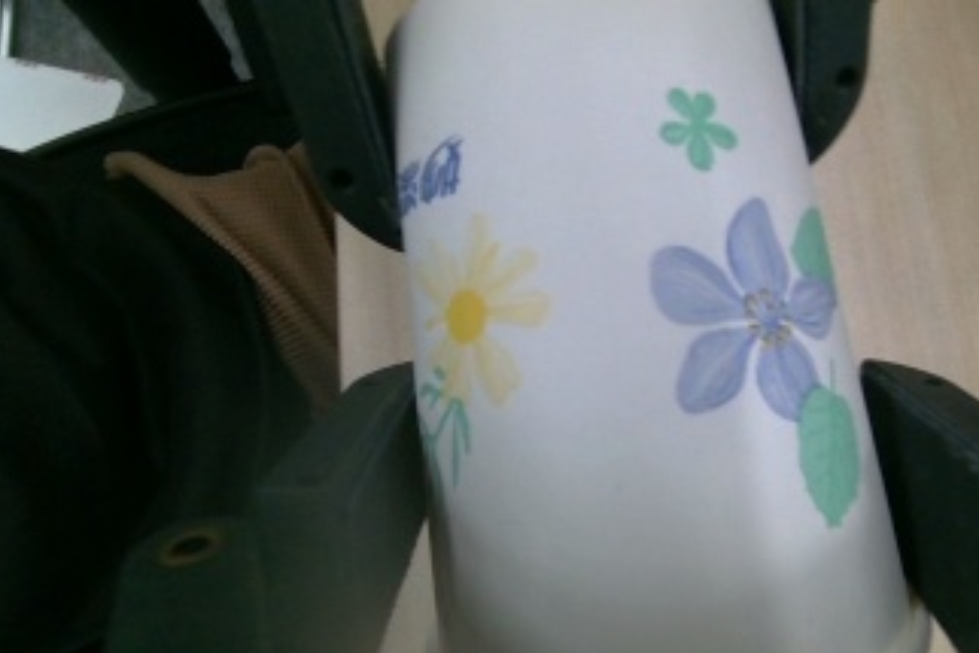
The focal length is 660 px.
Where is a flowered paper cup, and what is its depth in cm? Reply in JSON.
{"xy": [670, 587], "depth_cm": 6.0}
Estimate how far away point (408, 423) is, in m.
0.08
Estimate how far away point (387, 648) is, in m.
0.15
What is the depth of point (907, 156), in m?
0.16
